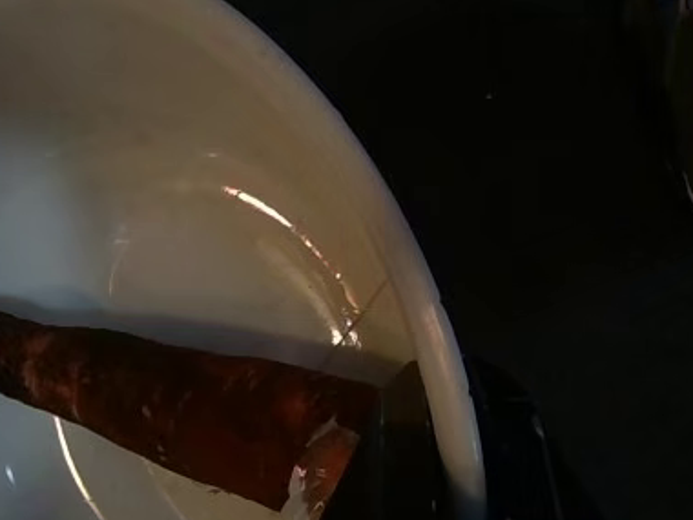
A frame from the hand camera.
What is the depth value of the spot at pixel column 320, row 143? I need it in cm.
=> 7.3cm.
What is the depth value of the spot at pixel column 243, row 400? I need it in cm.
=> Approximately 12.2cm.
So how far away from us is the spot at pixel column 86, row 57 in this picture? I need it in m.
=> 0.112m, roughly.
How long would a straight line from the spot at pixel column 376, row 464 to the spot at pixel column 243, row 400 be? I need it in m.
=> Approximately 0.053m.
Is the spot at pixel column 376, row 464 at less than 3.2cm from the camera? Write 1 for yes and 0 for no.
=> 0
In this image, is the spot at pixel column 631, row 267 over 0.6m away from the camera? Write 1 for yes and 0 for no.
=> 0
